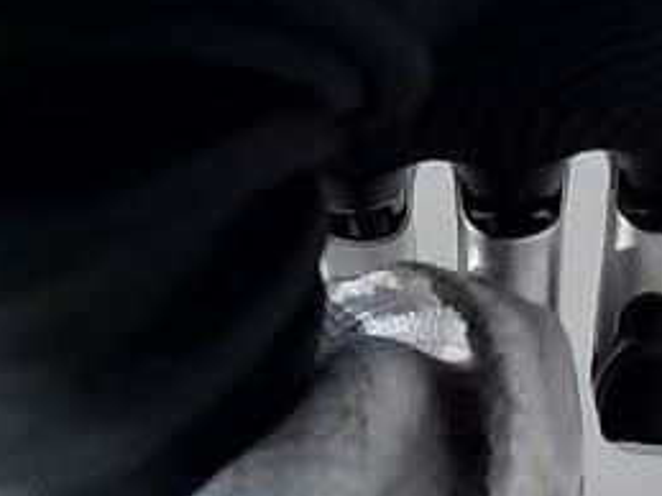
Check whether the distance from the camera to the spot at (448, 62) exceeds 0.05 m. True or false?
true
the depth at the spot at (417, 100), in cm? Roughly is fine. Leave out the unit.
8
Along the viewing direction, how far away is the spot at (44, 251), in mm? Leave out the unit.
57
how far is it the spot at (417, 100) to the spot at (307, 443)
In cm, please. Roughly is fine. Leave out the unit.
3
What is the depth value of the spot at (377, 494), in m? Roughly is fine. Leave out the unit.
0.08
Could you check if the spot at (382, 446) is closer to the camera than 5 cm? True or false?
false
